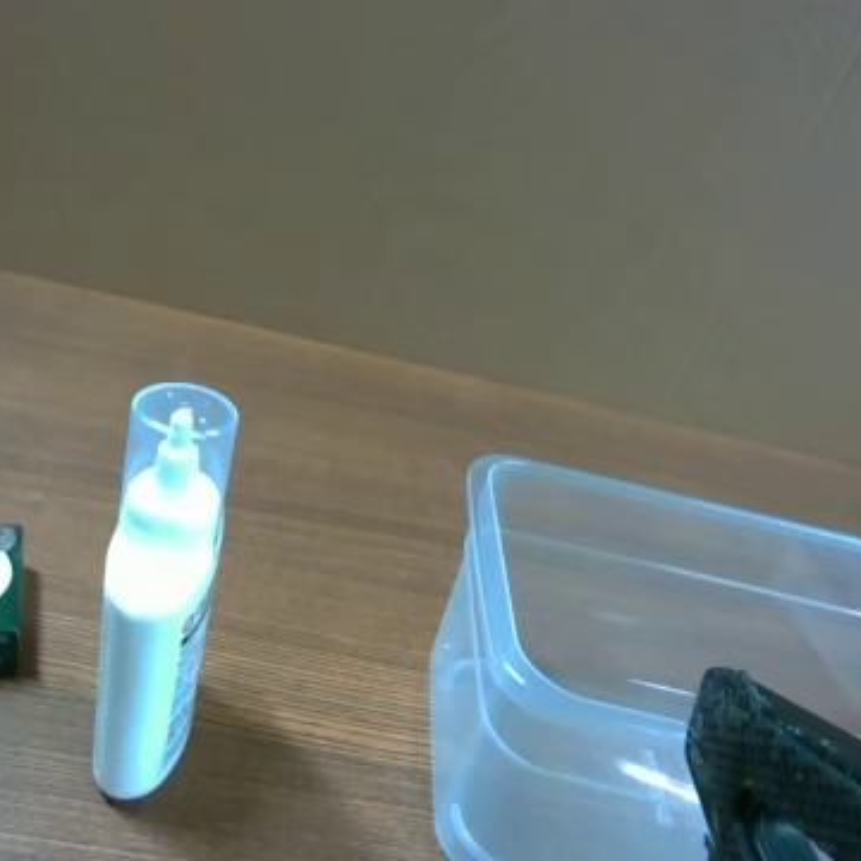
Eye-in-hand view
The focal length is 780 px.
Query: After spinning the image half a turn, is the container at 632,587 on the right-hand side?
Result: no
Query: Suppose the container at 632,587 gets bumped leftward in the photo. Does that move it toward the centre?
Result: yes
